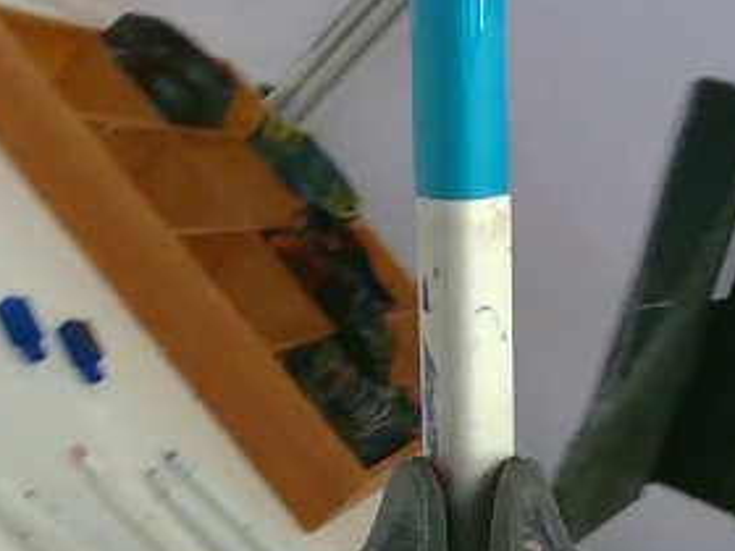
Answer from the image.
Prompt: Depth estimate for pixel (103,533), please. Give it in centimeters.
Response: 44.4 centimeters.

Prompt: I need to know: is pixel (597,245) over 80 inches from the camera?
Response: No.

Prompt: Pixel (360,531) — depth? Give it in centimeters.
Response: 58.4 centimeters.

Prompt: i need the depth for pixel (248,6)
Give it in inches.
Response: 35.9 inches.

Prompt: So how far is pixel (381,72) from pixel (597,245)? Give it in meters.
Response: 0.272 meters.

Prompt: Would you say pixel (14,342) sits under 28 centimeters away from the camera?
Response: No.

